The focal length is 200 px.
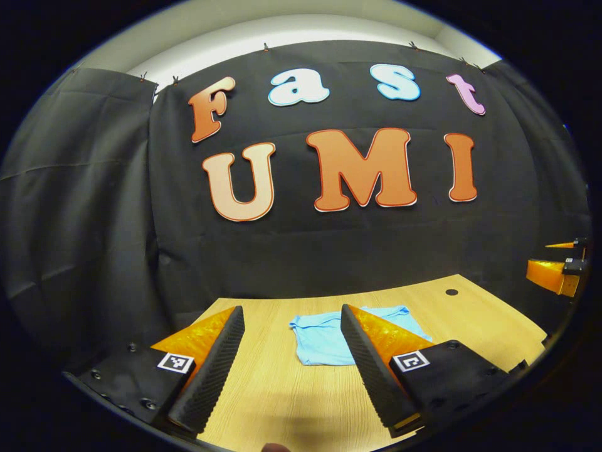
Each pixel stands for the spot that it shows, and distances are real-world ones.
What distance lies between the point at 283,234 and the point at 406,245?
0.48 m

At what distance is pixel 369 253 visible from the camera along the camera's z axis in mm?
728

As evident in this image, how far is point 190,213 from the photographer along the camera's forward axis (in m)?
0.78

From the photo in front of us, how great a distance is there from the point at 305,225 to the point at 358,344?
25.28 inches

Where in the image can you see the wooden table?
(486,314)

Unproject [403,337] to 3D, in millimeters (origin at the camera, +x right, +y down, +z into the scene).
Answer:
(62, 74, 90)

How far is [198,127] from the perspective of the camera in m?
0.72

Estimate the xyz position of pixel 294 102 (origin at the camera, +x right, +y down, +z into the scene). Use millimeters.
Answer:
(-18, -548, 642)

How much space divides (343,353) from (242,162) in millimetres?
805

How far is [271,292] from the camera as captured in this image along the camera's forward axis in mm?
806

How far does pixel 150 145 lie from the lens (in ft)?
2.20

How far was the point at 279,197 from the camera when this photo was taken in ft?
2.38

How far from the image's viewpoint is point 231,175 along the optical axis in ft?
2.42

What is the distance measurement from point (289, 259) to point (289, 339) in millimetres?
353

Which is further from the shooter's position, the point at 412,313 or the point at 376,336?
the point at 412,313

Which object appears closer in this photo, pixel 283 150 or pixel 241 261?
pixel 283 150

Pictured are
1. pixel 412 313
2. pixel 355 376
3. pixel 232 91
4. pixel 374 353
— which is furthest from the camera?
pixel 232 91

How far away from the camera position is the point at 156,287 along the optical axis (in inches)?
26.05
